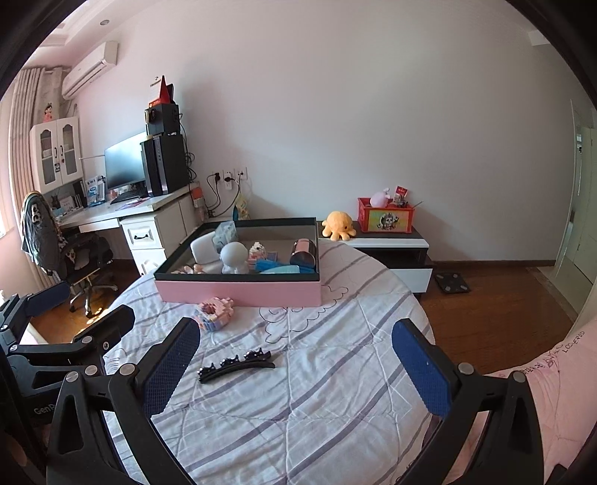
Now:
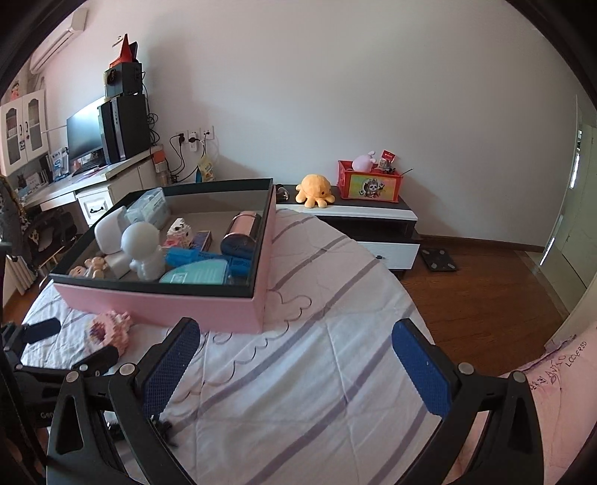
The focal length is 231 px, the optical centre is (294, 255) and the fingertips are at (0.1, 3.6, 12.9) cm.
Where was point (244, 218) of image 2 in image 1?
[303, 242]
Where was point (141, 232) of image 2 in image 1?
[237, 248]
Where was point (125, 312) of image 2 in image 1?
[228, 297]
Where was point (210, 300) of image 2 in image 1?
[296, 283]
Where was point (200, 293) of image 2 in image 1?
[290, 279]
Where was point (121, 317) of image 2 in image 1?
[227, 300]
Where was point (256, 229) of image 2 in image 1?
[311, 249]
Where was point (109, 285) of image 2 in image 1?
[217, 278]
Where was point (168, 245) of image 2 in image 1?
[253, 258]
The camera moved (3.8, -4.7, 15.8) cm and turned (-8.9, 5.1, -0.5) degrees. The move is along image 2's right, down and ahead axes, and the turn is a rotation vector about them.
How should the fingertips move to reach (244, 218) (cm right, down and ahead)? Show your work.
Same point in image 1: (303, 242)
Lens distortion: small
With the camera's turn undone = (303, 242) rotated by (8.9, -5.1, 0.5) degrees = (283, 205)
Disparity in x = 283 - 244 = 39 px
Pixels from centre = 283 - 294 = -11 px
Depth = (focal length * move right - pixels from centre * move ahead) / disparity = (231 * 3.8 - (-11) * 15.8) / 39 = (877.8 - (-173.8)) / 39 = 1051.6 / 39 = 27.0 cm
Right of the camera ≈ -5.9 cm
Down from the camera ≈ -4.5 cm
Offset = (right, down, depth) - fingertips = (-5.9, -4.5, 27.0) - (0.1, 3.6, 12.9) = (-6.0, -8.1, 14.1) cm
Is that point where the fingertips would close? no
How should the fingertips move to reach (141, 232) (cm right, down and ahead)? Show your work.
Same point in image 1: (237, 248)
Lens distortion: too large to triangulate
Depth by eye ≈ 21.1 cm
Right of the camera ≈ -16.7 cm
Down from the camera ≈ -2.5 cm
Offset = (right, down, depth) - fingertips = (-16.7, -2.5, 21.1) - (0.1, 3.6, 12.9) = (-16.8, -6.1, 8.2) cm
Is that point where the fingertips would close? no
